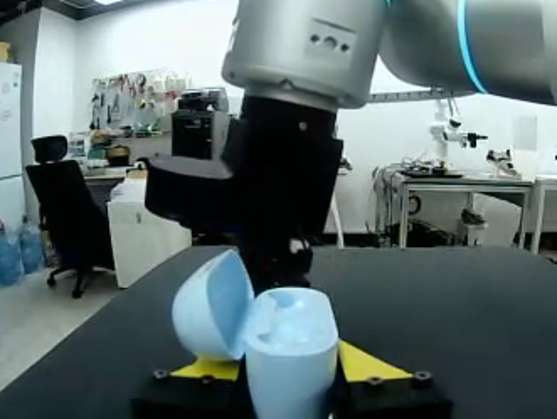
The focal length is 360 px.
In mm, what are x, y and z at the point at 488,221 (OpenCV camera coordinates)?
(1823, 103, 2703)

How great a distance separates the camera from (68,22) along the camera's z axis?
118.93 inches

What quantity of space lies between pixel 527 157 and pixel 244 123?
9.060 feet

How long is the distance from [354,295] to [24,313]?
2288 mm

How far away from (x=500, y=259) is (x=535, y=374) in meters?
0.347

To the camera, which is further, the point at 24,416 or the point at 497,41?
the point at 24,416

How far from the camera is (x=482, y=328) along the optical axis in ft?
1.069

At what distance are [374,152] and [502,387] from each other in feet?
9.226

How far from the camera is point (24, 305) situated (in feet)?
6.265

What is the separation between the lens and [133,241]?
2.123m

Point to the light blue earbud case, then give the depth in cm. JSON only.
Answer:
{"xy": [295, 350], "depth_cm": 8.5}

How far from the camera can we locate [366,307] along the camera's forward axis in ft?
1.338

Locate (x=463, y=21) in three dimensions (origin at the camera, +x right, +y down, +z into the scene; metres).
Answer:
(0.109, -0.113, 0.169)

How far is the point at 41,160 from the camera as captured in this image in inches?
72.42

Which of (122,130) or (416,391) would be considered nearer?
(416,391)

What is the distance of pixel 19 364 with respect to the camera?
1292 mm

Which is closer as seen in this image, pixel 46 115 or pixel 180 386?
pixel 180 386

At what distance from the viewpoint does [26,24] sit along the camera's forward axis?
102.89 inches
